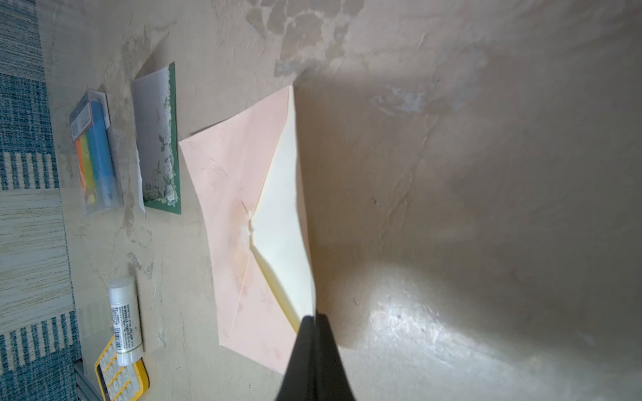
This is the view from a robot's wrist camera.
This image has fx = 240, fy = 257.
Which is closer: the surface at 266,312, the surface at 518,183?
the surface at 518,183
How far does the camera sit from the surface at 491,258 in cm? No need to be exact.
around 10 cm
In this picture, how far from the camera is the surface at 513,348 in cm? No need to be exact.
around 10 cm
